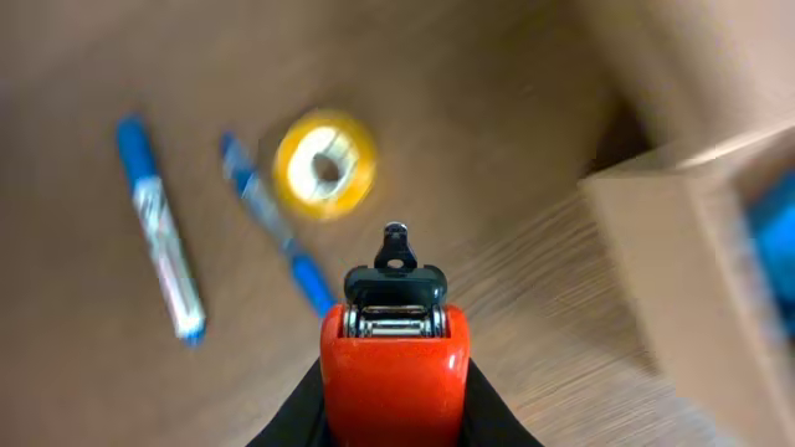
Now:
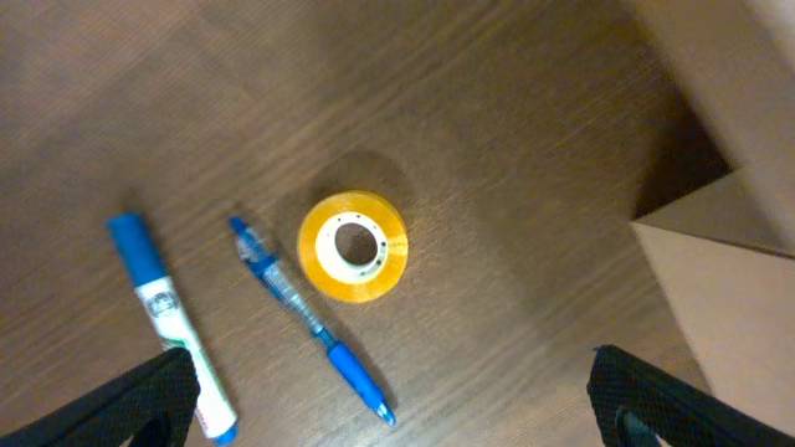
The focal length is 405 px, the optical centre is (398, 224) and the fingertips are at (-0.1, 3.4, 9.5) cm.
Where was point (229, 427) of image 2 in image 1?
[197, 325]
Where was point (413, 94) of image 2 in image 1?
[395, 40]
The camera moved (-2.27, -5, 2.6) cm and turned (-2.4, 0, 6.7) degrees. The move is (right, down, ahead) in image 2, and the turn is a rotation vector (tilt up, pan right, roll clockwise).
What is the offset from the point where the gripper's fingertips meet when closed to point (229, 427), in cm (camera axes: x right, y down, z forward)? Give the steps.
In image 1: (197, 325)
Lens distortion: small
Without the rotation = (197, 325) rotated by (2.4, 0, -6.7) degrees = (211, 330)
Parallax in y = 330 - 427 = -97 px
Pixels from centre = 330 - 224 = 106 px
Depth = (focal length · move down - pixels from centre · move ahead) / parallax = (405 · (-5) - 106 · 2.6) / (-97) = (-2025 - 275.6) / (-97) = -2300.6 / (-97) = 23.7 cm
Right of the camera ≈ -10.0 cm
Down from the camera ≈ 12.0 cm
Offset = (right, down, depth) - fingertips = (-10.0, 12.0, 23.7) - (-0.1, 3.4, 9.5) = (-9.9, 8.6, 14.2) cm
Between the fingers? no
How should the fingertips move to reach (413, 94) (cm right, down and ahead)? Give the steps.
In image 1: (395, 40)
Lens distortion: small
Without the rotation = (395, 40) rotated by (2.4, 0, -6.7) degrees = (372, 21)
Parallax in y = 21 - 94 = -73 px
Pixels from centre = 21 - 224 = -203 px
Depth = (focal length · move down - pixels from centre · move ahead) / parallax = (405 · (-5) - (-203) · 2.6) / (-73) = (-2025 - (-527.8)) / (-73) = -1497.2 / (-73) = 20.5 cm
Right of the camera = (x - centre x) · depth / focal length = (413 - 398) · 20.5 / 405 = 0.8 cm
Down from the camera = (y - centre y) · depth / focal length = (94 - 224) · 20.5 / 405 = -6.6 cm
Offset = (right, down, depth) - fingertips = (0.8, -6.6, 20.5) - (-0.1, 3.4, 9.5) = (0.9, -10.0, 11.0) cm
Between the fingers? no
